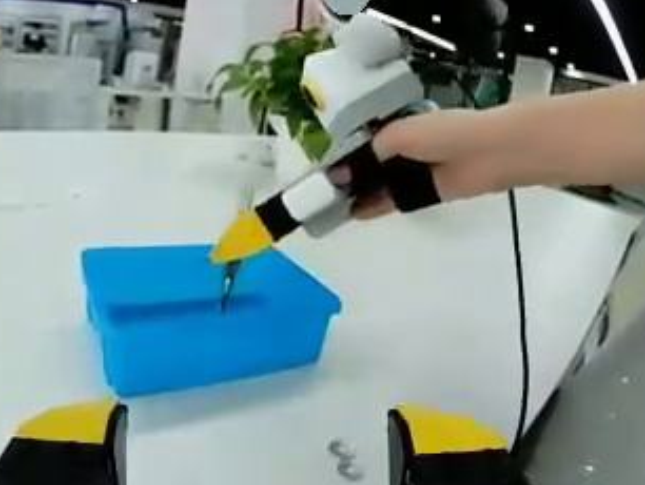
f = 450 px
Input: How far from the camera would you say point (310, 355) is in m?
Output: 0.33 metres.
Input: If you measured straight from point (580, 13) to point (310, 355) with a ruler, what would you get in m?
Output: 4.94 metres.
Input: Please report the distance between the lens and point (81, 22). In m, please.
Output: 3.80 metres.
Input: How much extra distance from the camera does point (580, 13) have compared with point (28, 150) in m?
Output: 2.90 metres.
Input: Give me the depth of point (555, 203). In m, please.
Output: 1.30 metres.
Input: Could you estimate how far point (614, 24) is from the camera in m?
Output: 3.43 metres.
